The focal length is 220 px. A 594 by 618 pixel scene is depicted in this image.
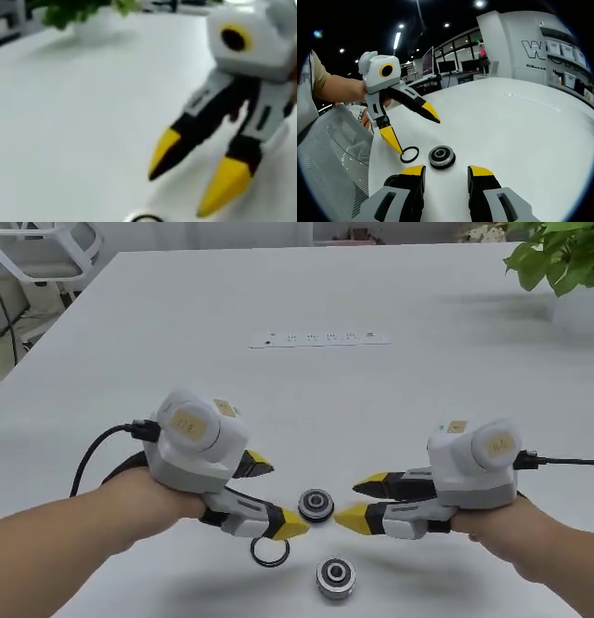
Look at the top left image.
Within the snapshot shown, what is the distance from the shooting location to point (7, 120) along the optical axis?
0.317 meters

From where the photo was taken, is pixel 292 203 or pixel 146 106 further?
pixel 146 106

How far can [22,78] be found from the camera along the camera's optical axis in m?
0.483

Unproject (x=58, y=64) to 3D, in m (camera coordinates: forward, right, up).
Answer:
(0.548, -0.231, 0.128)

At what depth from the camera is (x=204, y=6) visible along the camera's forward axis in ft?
11.500

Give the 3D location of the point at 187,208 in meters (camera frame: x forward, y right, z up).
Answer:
(0.187, 0.036, -0.087)

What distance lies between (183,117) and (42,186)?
16.0cm

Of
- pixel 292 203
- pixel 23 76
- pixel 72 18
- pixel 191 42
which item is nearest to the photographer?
pixel 292 203

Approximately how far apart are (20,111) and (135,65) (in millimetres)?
274

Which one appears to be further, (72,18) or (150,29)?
(150,29)

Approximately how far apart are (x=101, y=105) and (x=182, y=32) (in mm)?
716

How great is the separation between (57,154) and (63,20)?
581 millimetres

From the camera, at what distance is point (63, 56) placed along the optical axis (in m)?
0.620

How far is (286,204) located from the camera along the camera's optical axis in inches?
7.35

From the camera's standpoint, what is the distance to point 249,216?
178mm

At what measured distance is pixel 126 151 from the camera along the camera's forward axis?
25.6 cm

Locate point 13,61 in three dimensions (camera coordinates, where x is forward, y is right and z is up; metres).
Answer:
(0.634, -0.438, 0.182)

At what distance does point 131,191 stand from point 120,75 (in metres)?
0.304

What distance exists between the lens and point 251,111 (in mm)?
173

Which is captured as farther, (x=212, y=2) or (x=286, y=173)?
(x=212, y=2)

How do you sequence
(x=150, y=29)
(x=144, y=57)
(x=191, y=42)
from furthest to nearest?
(x=150, y=29) → (x=191, y=42) → (x=144, y=57)

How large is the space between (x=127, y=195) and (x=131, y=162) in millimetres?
46

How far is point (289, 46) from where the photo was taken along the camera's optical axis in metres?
0.155
